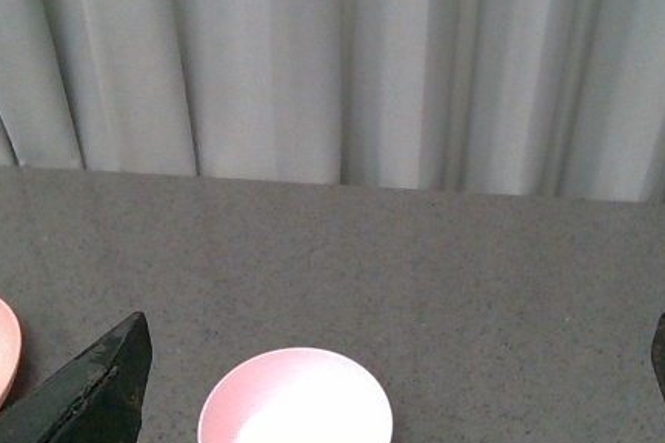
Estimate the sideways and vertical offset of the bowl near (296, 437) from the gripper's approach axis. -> 3.9 centimeters to the left, 29.1 centimeters down
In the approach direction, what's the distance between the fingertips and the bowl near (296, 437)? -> 20.5 centimeters
